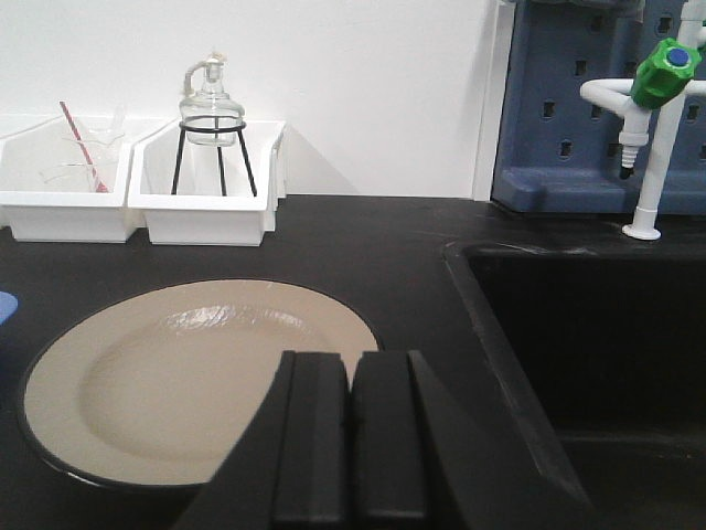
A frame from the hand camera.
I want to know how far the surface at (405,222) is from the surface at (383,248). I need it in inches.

3.8 inches.

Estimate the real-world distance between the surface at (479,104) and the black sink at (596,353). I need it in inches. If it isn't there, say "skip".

15.0 inches.

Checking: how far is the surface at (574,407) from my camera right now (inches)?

29.3 inches.

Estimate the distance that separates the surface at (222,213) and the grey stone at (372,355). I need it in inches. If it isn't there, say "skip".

skip

